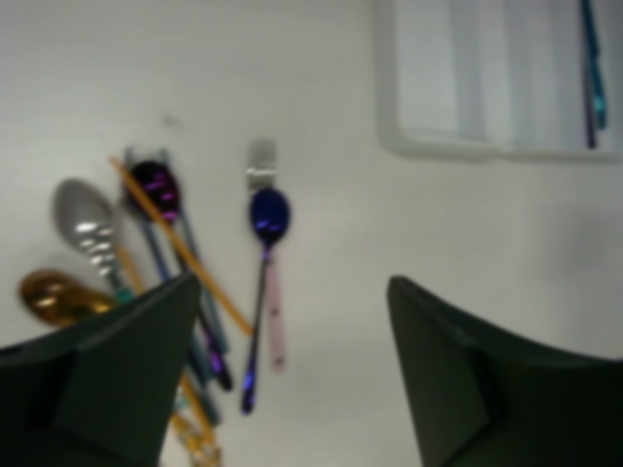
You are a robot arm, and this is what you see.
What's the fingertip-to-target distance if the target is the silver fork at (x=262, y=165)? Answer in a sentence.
I'd put it at 224mm.
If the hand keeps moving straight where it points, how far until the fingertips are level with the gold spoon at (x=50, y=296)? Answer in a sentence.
That'd be 58mm.
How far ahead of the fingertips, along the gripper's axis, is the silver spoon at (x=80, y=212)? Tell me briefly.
122mm more.
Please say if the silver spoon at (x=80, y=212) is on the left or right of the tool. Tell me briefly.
Left, judging by the image.
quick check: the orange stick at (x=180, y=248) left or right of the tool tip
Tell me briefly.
Should be left.
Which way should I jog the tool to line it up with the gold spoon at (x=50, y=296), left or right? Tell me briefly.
left
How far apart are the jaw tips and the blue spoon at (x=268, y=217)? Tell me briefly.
197mm away.
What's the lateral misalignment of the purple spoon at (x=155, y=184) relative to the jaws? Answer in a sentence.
My estimate is 115mm to the left.
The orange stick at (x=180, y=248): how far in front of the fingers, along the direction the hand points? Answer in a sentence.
That'd be 111mm.
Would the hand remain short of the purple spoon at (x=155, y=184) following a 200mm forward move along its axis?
nope
